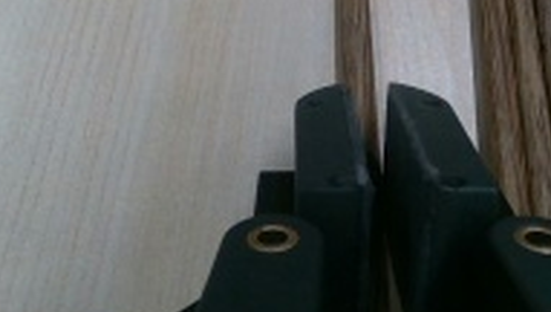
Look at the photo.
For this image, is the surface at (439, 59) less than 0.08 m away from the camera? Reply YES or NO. NO.
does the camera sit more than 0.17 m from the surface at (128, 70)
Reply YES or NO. NO.
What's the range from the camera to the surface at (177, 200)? 0.114 m.
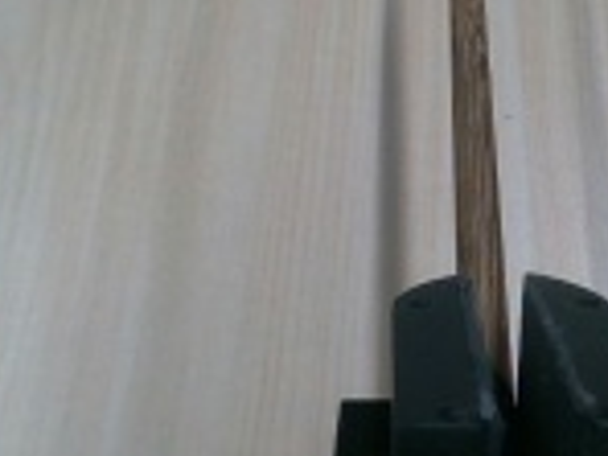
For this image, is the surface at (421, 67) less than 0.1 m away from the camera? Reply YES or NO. NO.
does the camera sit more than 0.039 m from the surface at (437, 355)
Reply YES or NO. YES.
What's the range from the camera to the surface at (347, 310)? 0.175 m.
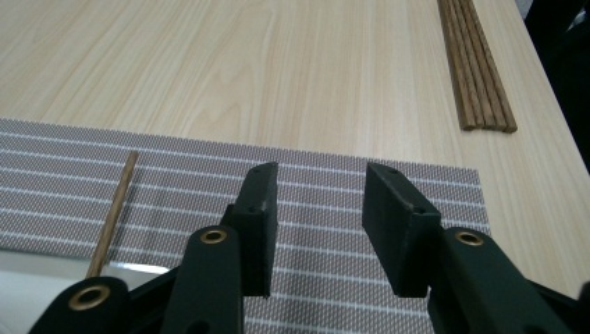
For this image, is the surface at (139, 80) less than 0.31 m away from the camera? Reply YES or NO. YES.
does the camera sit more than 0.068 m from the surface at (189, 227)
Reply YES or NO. YES.
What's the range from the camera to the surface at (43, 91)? 0.225 m.
